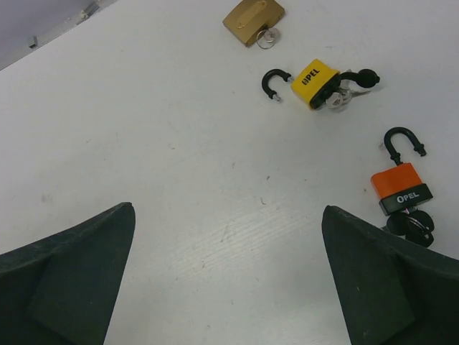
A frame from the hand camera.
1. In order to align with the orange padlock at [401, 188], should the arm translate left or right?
right
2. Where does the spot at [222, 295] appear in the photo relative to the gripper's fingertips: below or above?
below
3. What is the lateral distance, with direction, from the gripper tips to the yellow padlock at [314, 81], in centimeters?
9.4 cm right
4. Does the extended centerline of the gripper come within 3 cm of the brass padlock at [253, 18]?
nope
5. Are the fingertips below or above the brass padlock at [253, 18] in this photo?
below
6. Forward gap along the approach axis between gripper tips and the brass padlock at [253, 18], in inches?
12.9 in
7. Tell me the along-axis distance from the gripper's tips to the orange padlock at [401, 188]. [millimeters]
102 mm
